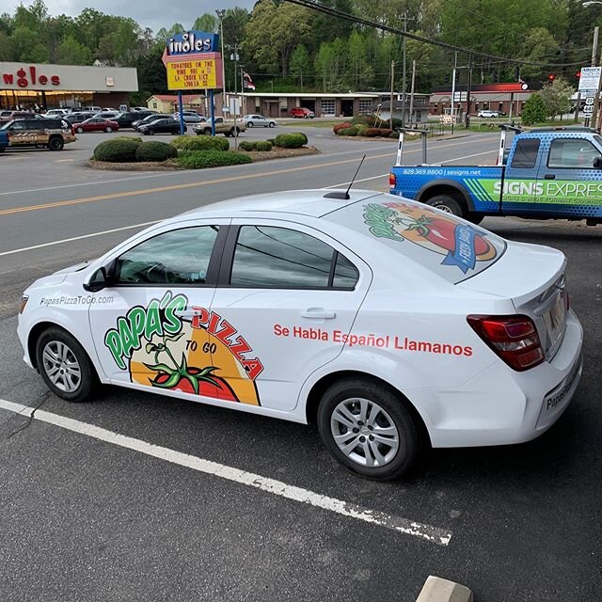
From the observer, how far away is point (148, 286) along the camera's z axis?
421cm

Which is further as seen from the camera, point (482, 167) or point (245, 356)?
point (482, 167)

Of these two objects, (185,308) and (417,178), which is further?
(417,178)

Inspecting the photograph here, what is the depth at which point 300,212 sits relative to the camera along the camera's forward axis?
3.89 m

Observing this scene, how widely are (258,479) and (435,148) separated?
3813cm

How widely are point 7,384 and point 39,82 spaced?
71.4m

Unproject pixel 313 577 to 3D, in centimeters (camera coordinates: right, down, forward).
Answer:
(6, 131, 292)

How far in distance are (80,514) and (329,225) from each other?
2197 millimetres

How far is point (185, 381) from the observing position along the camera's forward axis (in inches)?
163

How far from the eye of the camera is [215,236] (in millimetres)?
4047

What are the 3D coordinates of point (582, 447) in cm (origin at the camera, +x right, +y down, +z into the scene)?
(181, 94, 394)

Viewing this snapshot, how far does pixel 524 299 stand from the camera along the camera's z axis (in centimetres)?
331

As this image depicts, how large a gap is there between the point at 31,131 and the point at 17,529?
37.5 m

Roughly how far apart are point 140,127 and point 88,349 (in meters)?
50.1

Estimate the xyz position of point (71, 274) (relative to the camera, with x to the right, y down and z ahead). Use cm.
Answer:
(-177, -21, 474)

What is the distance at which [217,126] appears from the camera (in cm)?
5503

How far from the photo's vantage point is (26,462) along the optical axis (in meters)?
4.00

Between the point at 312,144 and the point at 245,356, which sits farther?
the point at 312,144

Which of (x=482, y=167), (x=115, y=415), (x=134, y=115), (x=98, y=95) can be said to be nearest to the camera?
(x=115, y=415)

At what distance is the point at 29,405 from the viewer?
15.8 feet

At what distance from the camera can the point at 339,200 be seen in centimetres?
416

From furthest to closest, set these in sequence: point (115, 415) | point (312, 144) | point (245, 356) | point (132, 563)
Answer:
point (312, 144)
point (115, 415)
point (245, 356)
point (132, 563)

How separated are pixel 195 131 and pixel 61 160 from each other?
22.2 metres
